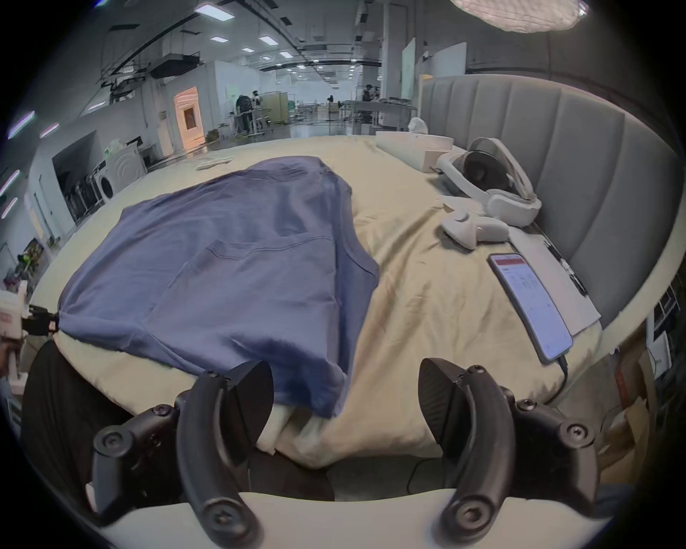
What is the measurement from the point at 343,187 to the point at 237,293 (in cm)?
24.5

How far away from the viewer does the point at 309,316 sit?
0.159 metres

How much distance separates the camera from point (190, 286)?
0.613ft

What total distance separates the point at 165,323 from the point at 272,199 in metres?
0.266

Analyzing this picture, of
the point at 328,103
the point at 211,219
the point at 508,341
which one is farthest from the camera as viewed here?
the point at 328,103

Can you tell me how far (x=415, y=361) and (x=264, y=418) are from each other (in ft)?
0.385

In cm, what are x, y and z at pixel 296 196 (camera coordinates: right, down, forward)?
(-8.1, -13.7, 33.0)

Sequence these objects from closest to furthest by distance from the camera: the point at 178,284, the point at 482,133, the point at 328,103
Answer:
the point at 178,284
the point at 482,133
the point at 328,103

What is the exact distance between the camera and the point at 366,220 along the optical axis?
0.939 ft

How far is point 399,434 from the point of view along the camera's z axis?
4.29 inches

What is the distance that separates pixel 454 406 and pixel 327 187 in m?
0.361

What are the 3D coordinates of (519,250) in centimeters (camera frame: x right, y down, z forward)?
(28.4, -3.9, 24.4)

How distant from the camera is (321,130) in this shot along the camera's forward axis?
4007mm

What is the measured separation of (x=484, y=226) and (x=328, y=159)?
0.442 m

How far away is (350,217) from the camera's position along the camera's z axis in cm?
27.0

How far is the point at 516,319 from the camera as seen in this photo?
17.1 cm

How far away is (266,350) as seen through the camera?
136mm

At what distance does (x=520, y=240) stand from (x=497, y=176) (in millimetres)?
233

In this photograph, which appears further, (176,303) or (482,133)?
(482,133)

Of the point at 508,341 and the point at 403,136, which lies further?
the point at 403,136

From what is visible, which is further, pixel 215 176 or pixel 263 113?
pixel 263 113

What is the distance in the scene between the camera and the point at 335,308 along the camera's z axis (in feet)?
0.567

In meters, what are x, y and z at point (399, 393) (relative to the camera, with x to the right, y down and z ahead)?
(0.042, 0.087, 0.130)
